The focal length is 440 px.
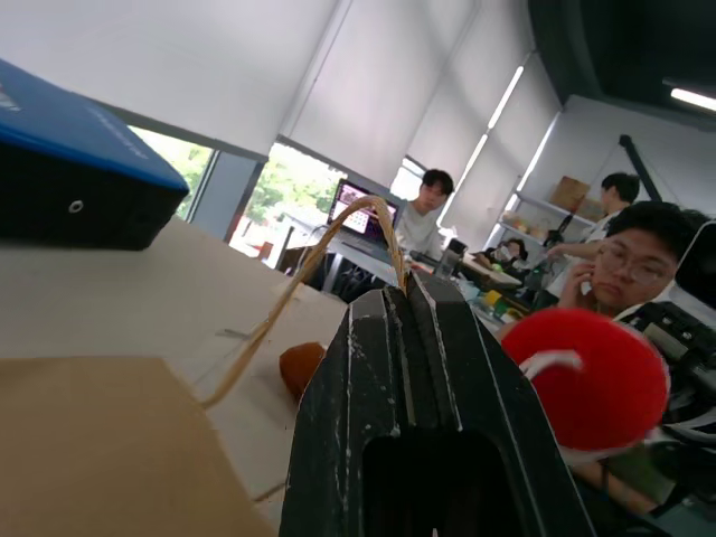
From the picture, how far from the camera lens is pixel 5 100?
1.183 ft

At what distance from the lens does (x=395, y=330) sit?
0.074 m

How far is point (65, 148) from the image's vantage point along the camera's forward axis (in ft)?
1.205

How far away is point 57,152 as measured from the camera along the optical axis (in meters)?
0.361

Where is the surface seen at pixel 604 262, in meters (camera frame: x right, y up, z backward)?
(0.508, 0.013, -0.911)

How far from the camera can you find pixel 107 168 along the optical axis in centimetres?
41.0

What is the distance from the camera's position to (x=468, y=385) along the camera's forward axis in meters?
0.061

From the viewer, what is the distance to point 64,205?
401 millimetres

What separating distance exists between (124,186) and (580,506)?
481mm

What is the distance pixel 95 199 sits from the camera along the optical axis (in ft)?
1.391

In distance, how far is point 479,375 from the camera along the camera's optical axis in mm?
62

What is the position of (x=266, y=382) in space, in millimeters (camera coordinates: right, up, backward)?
(-85, -104, -403)

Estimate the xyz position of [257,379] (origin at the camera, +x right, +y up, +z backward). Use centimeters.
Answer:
(-9.2, -10.1, -39.8)
